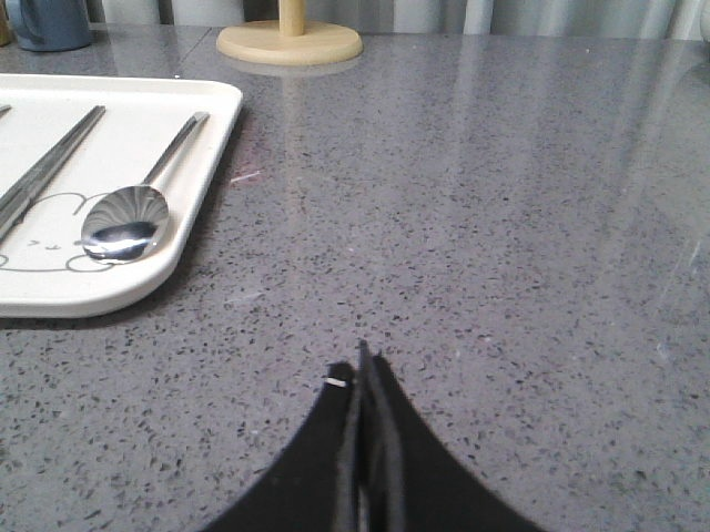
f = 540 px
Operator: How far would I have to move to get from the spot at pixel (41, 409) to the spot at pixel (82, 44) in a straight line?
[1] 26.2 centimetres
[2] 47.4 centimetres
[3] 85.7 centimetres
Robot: 2
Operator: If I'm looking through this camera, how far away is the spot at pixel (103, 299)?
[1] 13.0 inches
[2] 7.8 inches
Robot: 2
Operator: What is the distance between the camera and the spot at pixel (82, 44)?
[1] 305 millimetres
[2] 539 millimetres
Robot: 2
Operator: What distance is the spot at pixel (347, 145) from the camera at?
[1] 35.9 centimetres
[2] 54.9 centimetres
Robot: 1
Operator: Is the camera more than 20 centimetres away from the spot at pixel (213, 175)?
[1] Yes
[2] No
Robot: 1
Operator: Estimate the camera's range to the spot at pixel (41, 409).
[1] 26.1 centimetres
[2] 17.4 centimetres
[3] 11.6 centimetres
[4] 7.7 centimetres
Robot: 2
